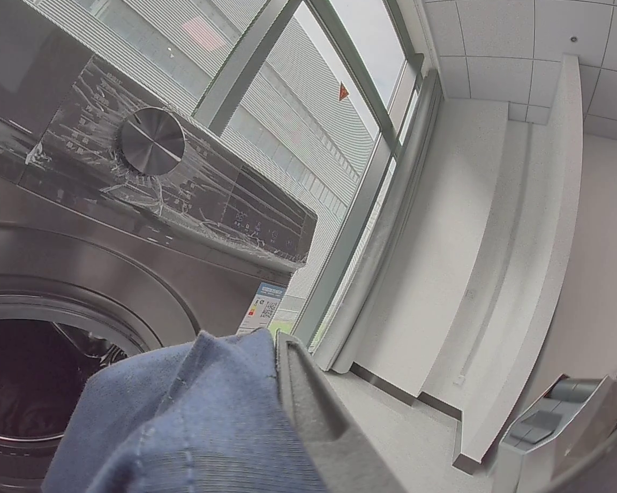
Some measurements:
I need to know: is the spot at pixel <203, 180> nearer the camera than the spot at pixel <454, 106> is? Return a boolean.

True

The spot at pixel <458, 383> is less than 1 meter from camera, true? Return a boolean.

False

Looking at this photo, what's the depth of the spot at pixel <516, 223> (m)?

~2.34 meters

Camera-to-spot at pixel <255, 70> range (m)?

~0.93 meters

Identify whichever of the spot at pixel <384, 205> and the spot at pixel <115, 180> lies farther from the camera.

The spot at pixel <384, 205>

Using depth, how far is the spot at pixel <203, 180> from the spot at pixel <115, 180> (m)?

~0.09 meters

